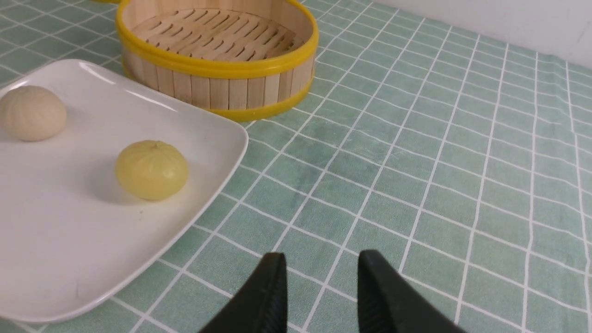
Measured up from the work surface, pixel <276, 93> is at 2.9 cm.
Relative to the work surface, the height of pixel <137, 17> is 4.4 cm.
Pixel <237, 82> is 4.9 cm above the work surface.
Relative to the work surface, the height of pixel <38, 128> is 2.4 cm.
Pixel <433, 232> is 0.0 cm above the work surface.
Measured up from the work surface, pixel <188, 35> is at 2.8 cm.
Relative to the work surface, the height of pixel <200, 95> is 2.9 cm.
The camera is 27.2 cm above the work surface.
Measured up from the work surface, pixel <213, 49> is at 2.7 cm.
